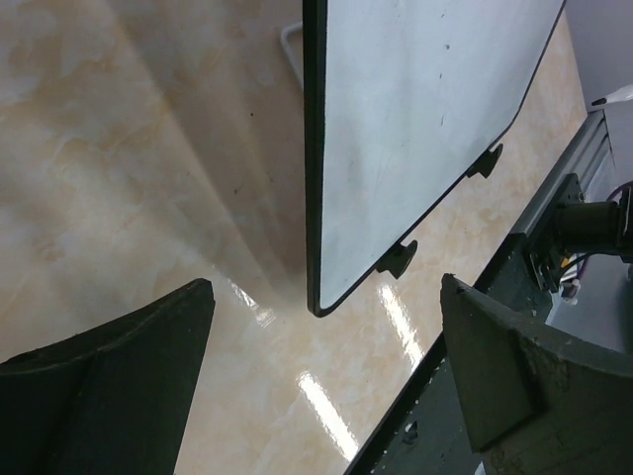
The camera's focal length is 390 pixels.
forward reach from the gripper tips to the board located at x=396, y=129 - 6.7 cm.
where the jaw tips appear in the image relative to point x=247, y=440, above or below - Above.
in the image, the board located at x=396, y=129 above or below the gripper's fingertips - Above.
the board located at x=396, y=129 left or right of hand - Right.
